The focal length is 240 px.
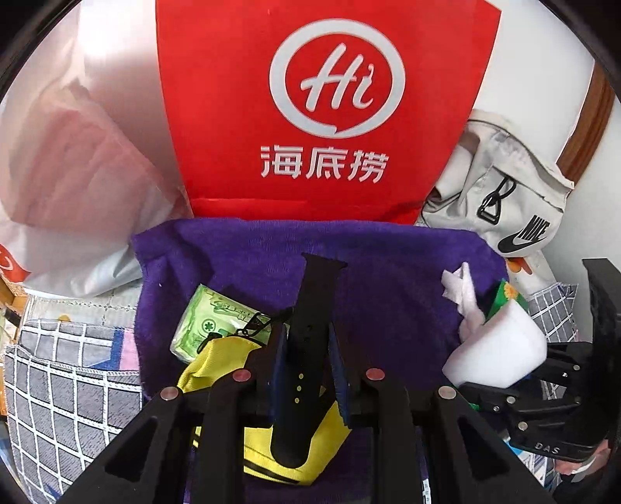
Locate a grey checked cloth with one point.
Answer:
(66, 380)

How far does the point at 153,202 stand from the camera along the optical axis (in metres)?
0.167

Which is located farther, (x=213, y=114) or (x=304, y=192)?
(x=304, y=192)

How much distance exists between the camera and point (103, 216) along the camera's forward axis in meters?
0.121

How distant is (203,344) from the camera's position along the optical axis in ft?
0.447

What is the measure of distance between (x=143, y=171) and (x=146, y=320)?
0.385ft

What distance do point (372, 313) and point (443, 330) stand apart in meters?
0.074

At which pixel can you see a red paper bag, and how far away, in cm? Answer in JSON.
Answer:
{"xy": [310, 97], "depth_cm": 11.8}

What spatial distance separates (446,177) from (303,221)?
166 mm

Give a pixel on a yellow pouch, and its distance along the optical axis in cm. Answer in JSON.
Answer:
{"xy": [217, 360], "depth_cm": 11.1}

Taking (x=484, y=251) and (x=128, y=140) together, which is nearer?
(x=128, y=140)

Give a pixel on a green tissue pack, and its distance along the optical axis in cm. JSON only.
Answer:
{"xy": [209, 321], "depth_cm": 14.4}

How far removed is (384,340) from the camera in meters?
0.185

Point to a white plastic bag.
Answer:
(70, 155)

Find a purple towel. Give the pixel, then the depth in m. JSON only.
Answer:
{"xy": [388, 279], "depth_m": 0.217}

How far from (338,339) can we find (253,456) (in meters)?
0.086

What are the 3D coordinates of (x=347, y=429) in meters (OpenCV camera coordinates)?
(0.026, 0.102, 0.126)

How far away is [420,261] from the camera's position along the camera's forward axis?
0.229 metres

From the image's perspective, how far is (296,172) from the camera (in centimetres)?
16.8

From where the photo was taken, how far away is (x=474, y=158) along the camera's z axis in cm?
18.3

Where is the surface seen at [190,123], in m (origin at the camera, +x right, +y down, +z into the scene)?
(-0.077, -0.097, 0.123)

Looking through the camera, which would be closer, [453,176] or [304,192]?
[304,192]

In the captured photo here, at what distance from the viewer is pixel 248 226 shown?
0.192 meters
